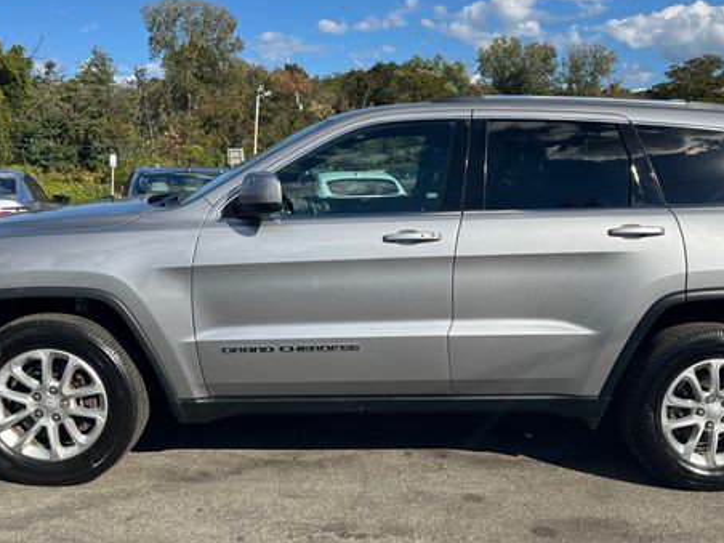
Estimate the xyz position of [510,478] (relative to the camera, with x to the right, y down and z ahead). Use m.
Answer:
(0.74, 1.03, 4.05)

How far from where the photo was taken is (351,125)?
3.99 metres

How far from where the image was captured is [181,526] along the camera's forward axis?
141 inches

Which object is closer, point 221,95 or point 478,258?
point 478,258

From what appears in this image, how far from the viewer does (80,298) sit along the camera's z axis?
3911mm

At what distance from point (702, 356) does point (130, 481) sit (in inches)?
111

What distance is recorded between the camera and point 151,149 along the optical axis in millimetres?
48982

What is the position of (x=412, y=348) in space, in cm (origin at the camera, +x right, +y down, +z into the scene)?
(24, 36, 379)

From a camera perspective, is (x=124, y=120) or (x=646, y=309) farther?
(x=124, y=120)

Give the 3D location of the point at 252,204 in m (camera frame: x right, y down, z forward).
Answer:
(-0.49, -0.30, 3.69)

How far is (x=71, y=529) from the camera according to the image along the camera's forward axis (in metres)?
3.55

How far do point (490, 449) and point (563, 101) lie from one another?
1894 mm

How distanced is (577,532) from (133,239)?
7.82 feet

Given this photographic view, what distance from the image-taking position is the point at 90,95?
4891 centimetres

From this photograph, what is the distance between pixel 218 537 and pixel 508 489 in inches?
54.4

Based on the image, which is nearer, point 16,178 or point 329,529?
point 329,529

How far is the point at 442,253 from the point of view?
375cm

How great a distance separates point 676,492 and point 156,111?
6800 centimetres

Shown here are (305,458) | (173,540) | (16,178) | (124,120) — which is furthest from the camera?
(124,120)

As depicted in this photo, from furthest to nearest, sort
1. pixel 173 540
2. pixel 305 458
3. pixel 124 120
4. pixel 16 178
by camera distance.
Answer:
pixel 124 120 > pixel 16 178 > pixel 305 458 > pixel 173 540

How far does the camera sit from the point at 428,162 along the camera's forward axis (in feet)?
13.1

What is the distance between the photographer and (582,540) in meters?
3.41

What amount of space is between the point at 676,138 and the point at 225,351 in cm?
241
